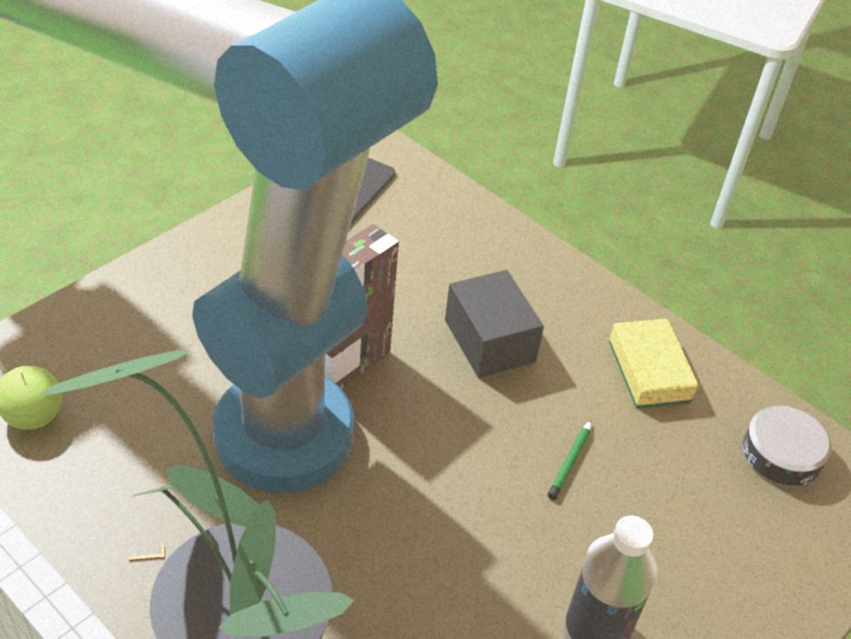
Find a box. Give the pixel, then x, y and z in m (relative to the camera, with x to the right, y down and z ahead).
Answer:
[493,323], at (0.073, 0.004, 1.196)

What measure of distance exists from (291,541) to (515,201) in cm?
161.8

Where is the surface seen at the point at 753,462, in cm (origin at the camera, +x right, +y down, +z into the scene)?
(34.1, 14.9, 115.5)

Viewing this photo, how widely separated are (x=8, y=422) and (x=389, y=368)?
396 mm

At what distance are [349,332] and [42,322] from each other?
1.345 feet

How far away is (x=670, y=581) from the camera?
1.062 metres

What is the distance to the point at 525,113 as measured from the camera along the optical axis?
8.760 feet

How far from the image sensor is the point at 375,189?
4.646ft

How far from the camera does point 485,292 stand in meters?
1.228

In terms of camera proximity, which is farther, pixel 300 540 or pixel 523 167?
pixel 523 167

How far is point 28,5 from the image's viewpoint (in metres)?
0.922

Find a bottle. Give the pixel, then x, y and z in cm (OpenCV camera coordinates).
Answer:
[612,584], at (15.4, 21.8, 91.2)

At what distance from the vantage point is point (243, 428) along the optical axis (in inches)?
43.55

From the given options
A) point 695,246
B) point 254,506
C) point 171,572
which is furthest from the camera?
point 695,246

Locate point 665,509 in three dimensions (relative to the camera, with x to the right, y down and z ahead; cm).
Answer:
(24.2, 19.2, 111.9)

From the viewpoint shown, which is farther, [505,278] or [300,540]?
[505,278]

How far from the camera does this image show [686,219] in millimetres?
2442

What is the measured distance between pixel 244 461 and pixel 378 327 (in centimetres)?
20.8

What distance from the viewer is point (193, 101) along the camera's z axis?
8.538 ft
